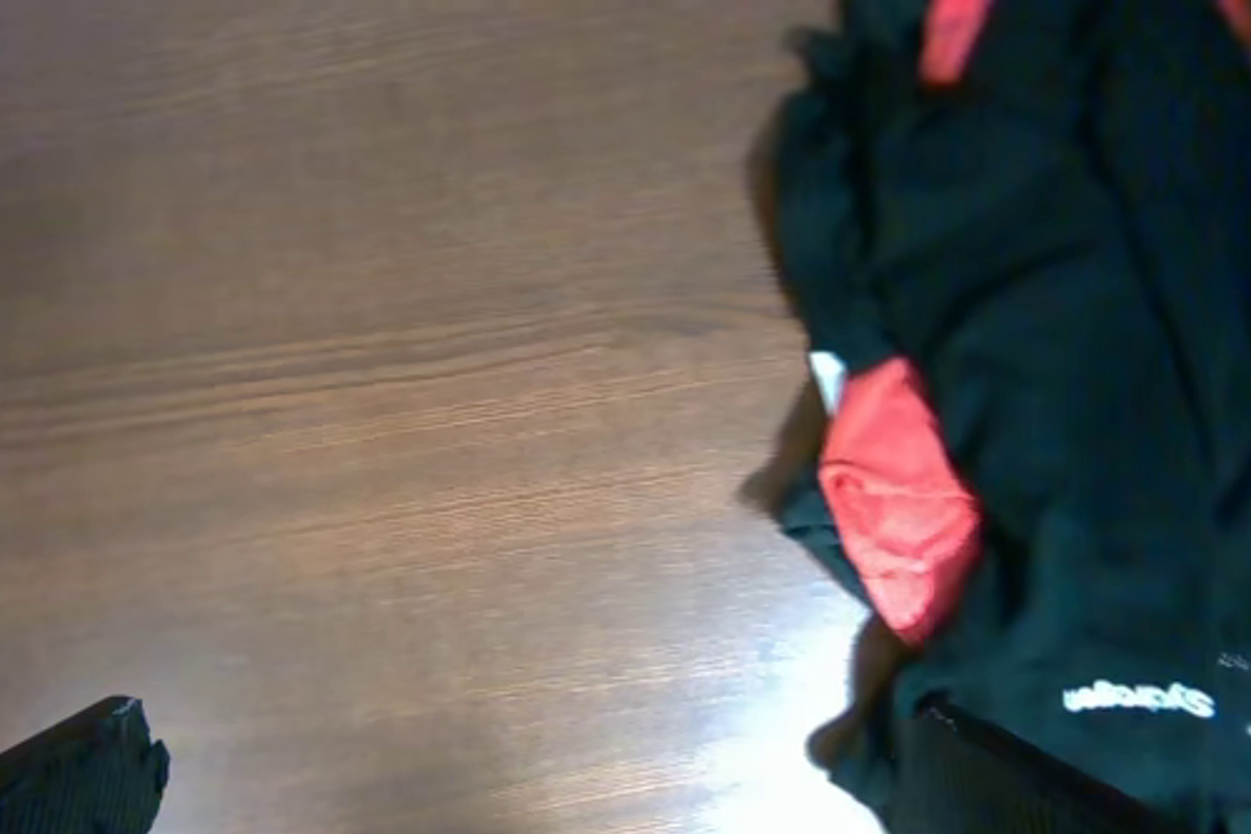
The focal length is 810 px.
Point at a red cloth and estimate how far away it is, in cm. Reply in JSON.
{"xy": [902, 508], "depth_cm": 41.3}
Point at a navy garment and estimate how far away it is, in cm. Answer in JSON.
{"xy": [1052, 228], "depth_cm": 40.2}
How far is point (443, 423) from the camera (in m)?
0.443
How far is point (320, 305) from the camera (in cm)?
44.6
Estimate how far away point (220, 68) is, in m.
0.451
